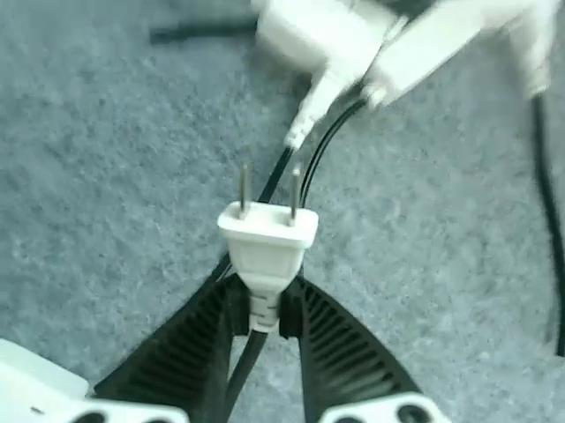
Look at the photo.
Could you work out the distance between the white two-prong plug located at (267, 236) and the spot at pixel (513, 191)? 6.1 in
Could you work out the distance between the spot at pixel (178, 302) and the spot at pixel (429, 153)? 5.3 in
Could you work out the distance between the spot at pixel (69, 374) and the spot at pixel (46, 126)? 3.9 in
Could you work out the distance between the spot at pixel (480, 317) and the spot at pixel (386, 377)? 5.1 in
What is the distance between the camera and the spot at pixel (480, 317)? 7.6 in
depth check: the spot at pixel (178, 302) beyond the white two-prong plug located at (267, 236)? (Y/N) Y
What's the depth of the spot at pixel (46, 126) in this frame? 6.4 in
